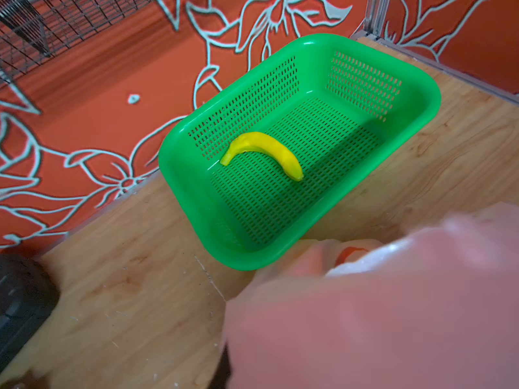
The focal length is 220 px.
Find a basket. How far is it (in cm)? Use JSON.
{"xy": [342, 101], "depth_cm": 42.6}
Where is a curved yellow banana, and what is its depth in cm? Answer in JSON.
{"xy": [254, 141], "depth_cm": 39.5}
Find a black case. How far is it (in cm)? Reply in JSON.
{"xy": [1, 303], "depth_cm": 31.0}
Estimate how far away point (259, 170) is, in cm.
40.2
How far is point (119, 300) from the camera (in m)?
0.349
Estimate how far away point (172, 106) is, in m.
0.407
